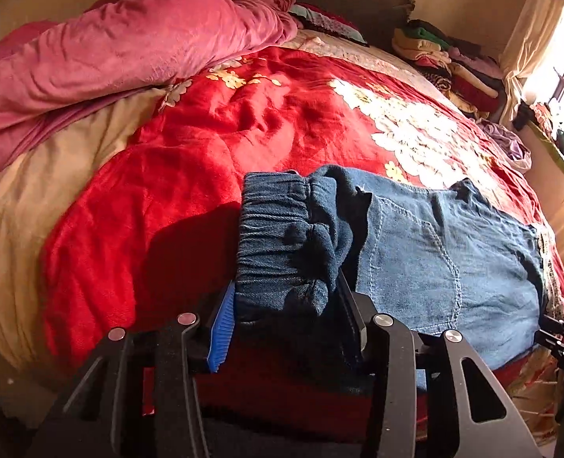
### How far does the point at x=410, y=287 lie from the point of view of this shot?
~6 inches.

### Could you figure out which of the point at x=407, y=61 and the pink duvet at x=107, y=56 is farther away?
The point at x=407, y=61.

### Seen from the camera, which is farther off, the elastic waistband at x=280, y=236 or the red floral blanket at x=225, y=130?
The red floral blanket.

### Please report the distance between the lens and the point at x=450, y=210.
~8 inches.

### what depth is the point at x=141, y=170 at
~7 inches.

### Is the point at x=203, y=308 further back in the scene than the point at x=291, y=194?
No.

